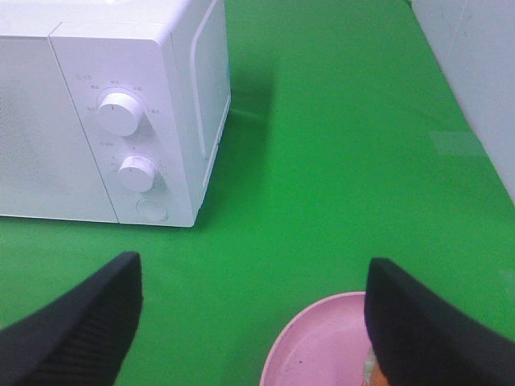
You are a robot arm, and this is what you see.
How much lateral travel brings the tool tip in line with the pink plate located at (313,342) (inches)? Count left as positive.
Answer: -2.2
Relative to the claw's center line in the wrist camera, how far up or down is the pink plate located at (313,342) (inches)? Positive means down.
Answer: 8.1
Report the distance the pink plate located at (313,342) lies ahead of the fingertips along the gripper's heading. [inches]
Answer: 7.7
